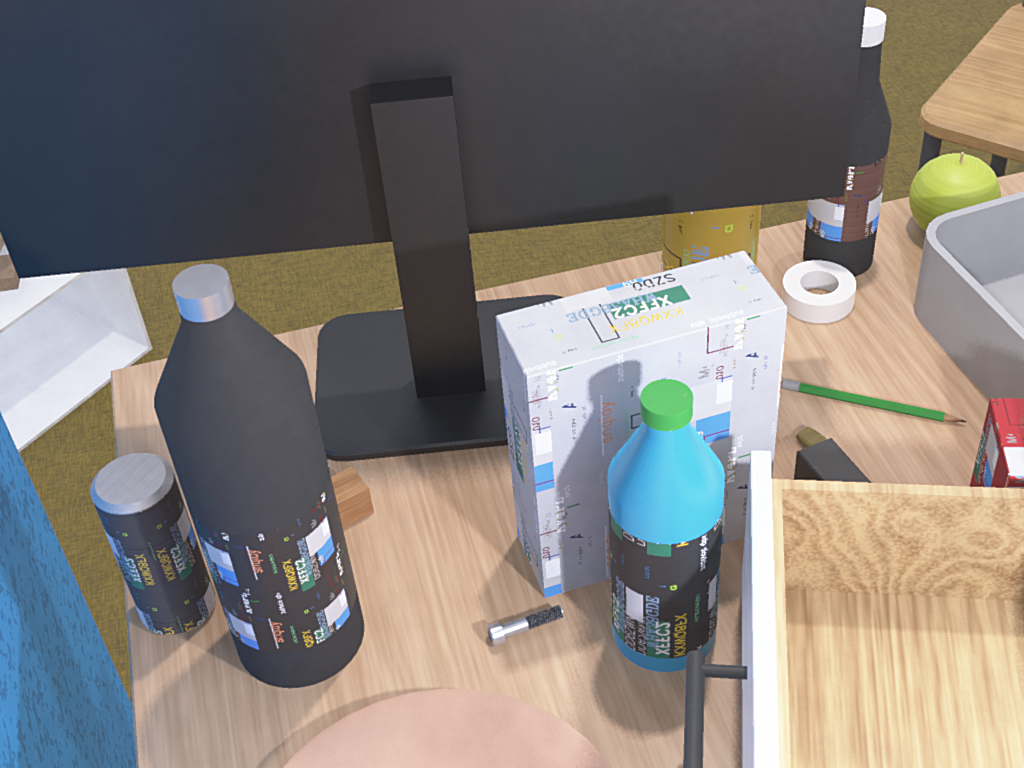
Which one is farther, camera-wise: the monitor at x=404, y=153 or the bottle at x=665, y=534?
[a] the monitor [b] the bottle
a

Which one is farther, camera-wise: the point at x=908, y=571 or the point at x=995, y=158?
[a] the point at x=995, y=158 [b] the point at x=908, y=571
a

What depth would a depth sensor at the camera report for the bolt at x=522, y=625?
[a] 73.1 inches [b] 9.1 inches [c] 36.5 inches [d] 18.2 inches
c

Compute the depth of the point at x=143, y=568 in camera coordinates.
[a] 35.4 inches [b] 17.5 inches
a

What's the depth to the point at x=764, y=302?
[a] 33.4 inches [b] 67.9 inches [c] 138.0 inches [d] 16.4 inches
a

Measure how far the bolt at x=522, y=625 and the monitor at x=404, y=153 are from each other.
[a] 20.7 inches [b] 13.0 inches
b

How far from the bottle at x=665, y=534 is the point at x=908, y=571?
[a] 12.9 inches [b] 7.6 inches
b

